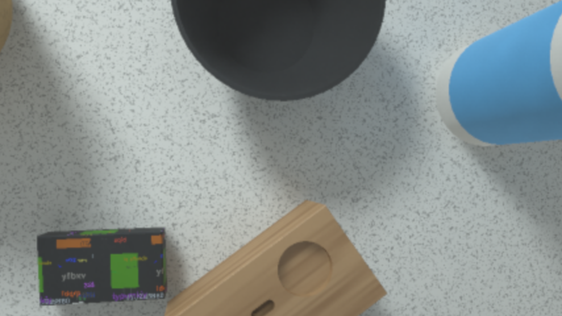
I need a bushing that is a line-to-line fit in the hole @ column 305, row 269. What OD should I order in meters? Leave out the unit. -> 0.030
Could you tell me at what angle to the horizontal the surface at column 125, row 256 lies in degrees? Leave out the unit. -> 0
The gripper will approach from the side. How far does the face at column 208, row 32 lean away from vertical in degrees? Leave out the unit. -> 29
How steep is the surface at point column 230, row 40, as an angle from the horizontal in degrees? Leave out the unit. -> 1
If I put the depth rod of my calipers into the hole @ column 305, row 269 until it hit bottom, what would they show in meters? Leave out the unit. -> 0.005
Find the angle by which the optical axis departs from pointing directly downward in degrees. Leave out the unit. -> 11
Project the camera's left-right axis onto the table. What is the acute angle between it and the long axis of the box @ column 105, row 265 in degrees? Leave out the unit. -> 2
